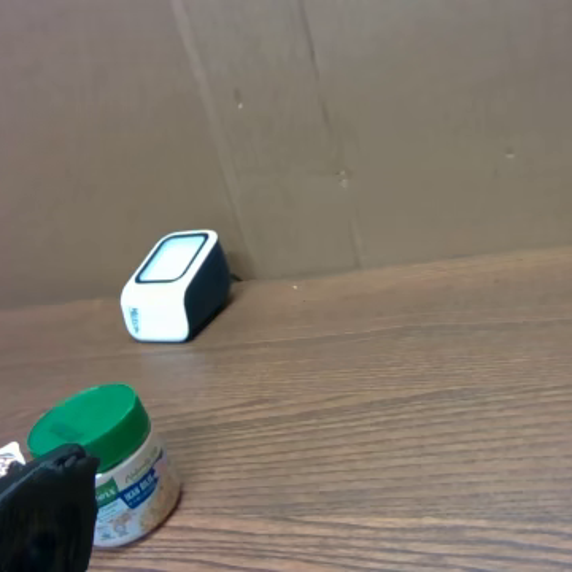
After a pan to centre the label at pixel [135, 486] that stops halfway, on which side of centre does the label at pixel [135, 486] remain, right or left?
Left
Suppose the planner flips the frame vertically. Which side, left or right, holds the jar at pixel [100, 420]?
Left
